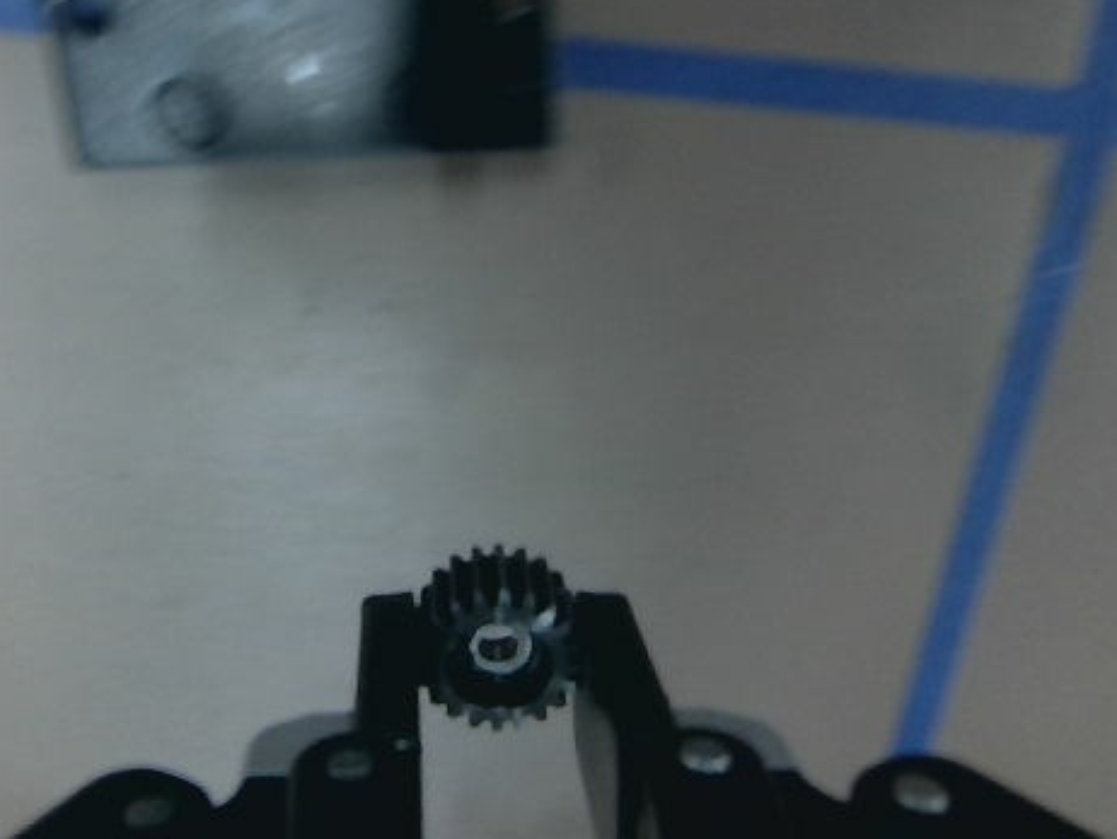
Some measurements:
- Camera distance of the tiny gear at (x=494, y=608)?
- About 5.8 inches
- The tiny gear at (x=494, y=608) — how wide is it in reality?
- About 0.6 inches
